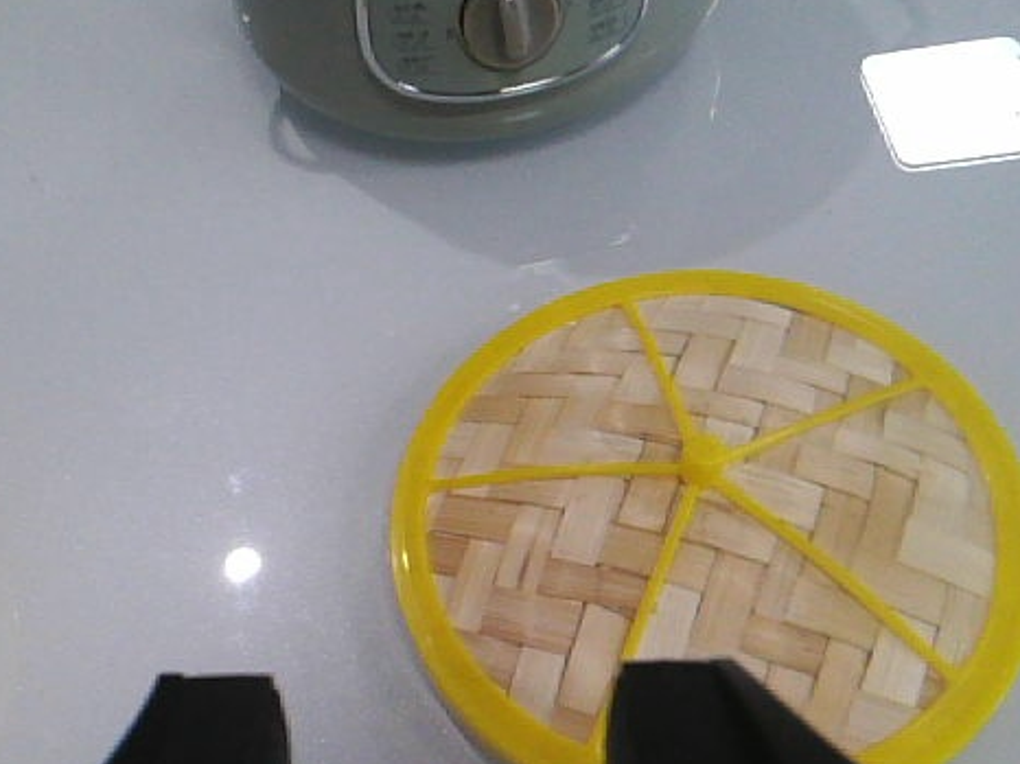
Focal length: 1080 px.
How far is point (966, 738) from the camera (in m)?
0.329
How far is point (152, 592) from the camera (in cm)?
41.4
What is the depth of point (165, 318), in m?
0.493
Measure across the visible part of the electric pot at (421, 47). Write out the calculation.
Physical size ≈ 20.0 cm
Edge pixels: (255, 47), (684, 47)
Size in pixels = 684 − 255 = 429 px
